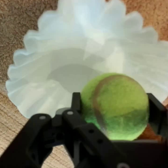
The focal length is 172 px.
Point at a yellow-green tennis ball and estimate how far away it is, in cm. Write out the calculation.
Pixel: (118, 104)
Opposite edges: (82, 105), (148, 107)
Size in the image = sqrt((148 - 82)^2 + (107 - 105)^2) = 66 px
True size: about 5.4 cm
Distance from the camera = focal length * true size / size in the image = 172 * 5.4 / 66 = 14.1 cm
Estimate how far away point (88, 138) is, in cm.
8.8
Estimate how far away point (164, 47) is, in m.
0.146
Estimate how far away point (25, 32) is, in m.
0.185
